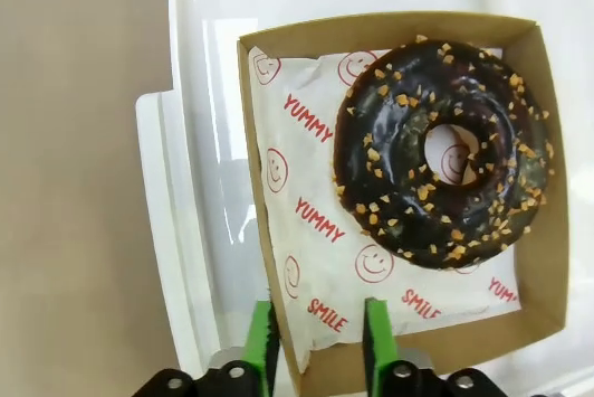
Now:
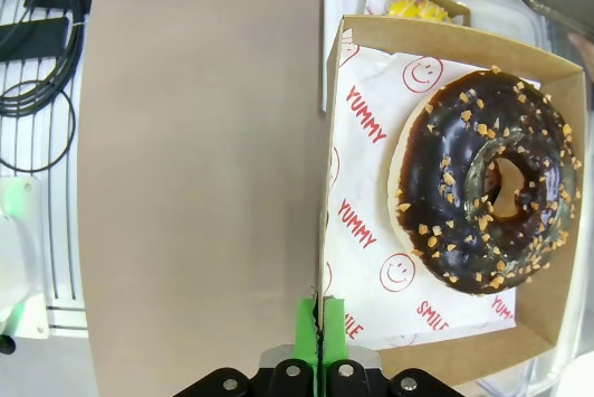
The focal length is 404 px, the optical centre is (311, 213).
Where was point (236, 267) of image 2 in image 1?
[25, 261]
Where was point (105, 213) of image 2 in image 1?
out of view
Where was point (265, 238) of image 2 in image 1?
[61, 193]
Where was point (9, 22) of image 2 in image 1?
out of view
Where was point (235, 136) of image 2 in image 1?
[8, 14]
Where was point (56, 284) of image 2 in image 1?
out of view
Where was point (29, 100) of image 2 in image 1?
out of view
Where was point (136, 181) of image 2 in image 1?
out of view
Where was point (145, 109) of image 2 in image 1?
out of view
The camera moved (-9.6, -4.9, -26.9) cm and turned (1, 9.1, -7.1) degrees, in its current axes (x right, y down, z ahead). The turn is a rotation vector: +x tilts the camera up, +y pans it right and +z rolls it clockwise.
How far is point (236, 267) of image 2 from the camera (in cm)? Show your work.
Same point in image 1: (25, 261)
Lens distortion: too large to triangulate
Depth ≈ 41.4 cm
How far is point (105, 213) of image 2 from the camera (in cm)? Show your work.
Same point in image 1: out of view, so can't triangulate
Depth ≈ 37.8 cm
